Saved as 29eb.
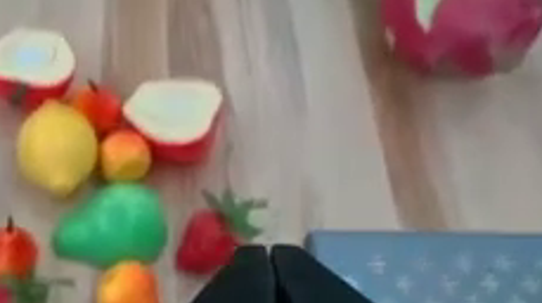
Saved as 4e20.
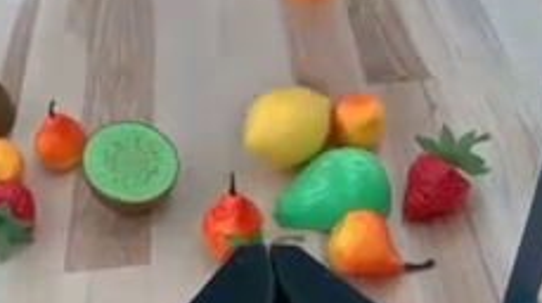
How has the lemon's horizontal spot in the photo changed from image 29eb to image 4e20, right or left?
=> Right.
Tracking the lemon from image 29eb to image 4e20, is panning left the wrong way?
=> Yes.
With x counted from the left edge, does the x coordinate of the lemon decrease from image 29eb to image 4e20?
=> No.
